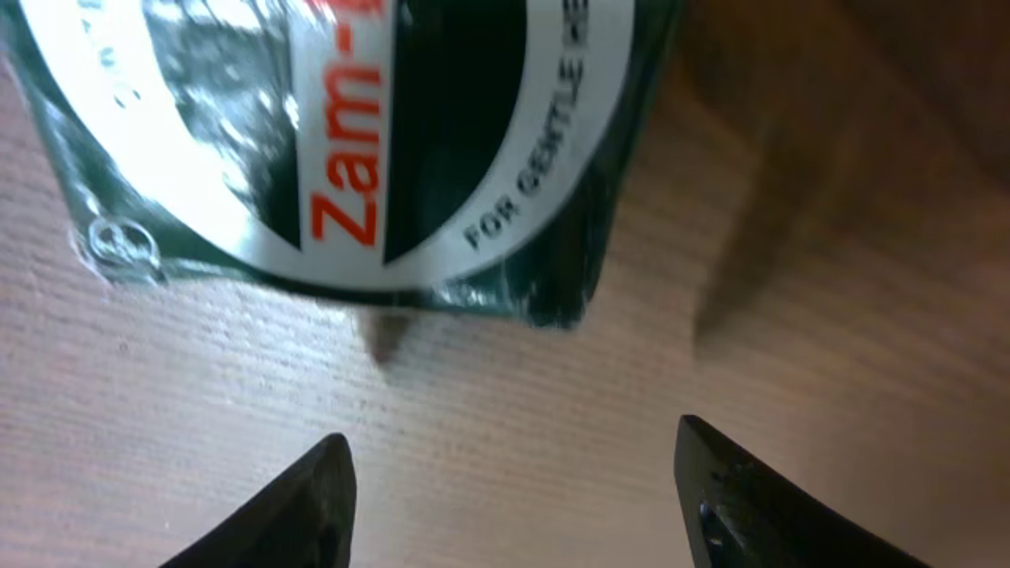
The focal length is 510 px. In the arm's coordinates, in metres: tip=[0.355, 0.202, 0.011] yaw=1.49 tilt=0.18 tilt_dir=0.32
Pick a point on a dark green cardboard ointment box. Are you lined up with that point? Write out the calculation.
Dark green cardboard ointment box: at (352, 150)
Where the gripper would land: (493, 385)
Error right in the picture ≈ -0.015 m
Error up in the picture ≈ 0.064 m
Picture right, in the arm's axes = (cos(yaw), sin(yaw)) = (cos(1.49), sin(1.49)) = (0.081, 0.997)
Picture up, in the arm's axes = (-sin(yaw), cos(yaw)) = (-0.997, 0.081)
Move = error right × picture right + error up × picture up = -0.015 × (0.081, 0.997) + 0.064 × (-0.997, 0.081) = (-0.065, -0.010) m
New position = tip + move = (0.355, 0.202) + (-0.065, -0.010) = (0.290, 0.192) m
Distance to move = √((-0.065)² + (-0.010)²) = 0.066 m
Lined up (within 0.02 m)? 0.066 ≥ 0.02, so no
